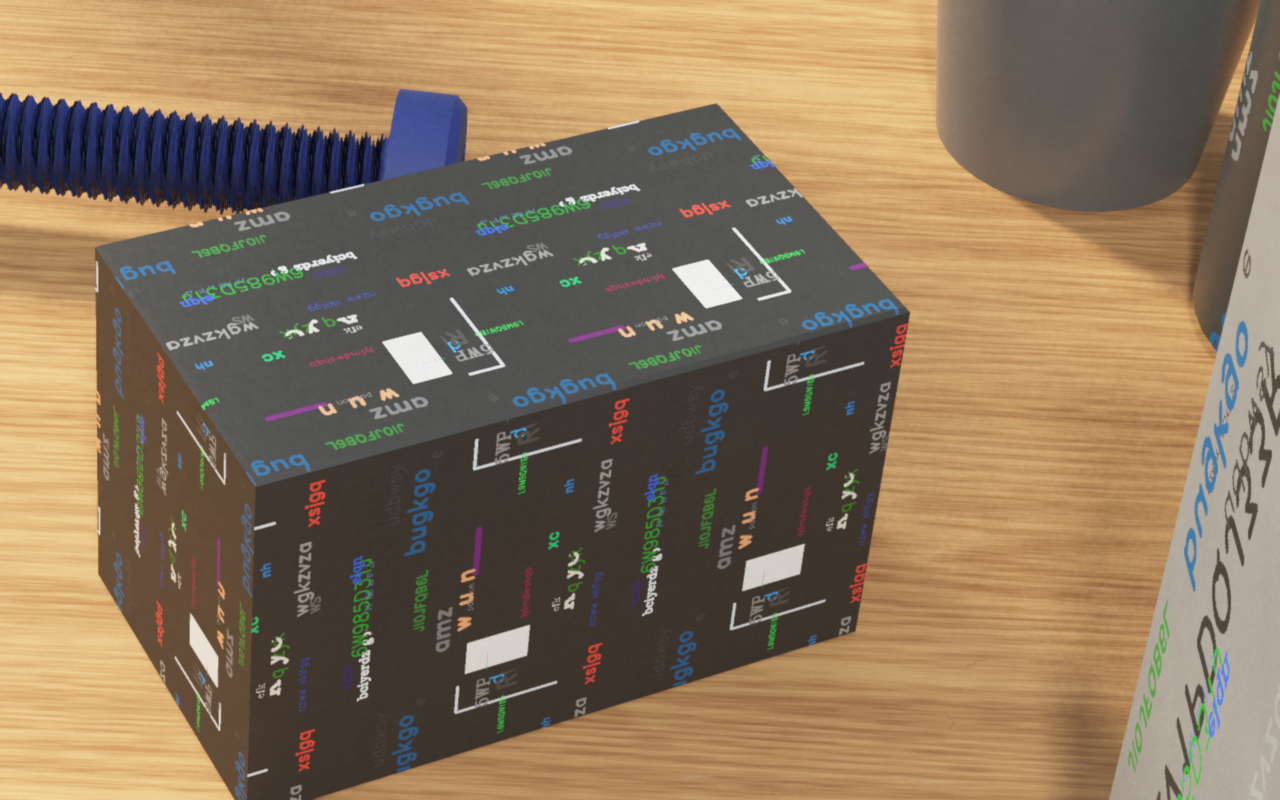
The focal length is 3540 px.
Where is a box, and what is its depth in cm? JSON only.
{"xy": [486, 447], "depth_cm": 56.3}
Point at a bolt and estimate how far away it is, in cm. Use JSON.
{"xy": [214, 153], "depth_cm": 69.4}
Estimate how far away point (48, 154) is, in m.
0.695
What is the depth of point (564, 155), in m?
0.619
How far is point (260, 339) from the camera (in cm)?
57.1
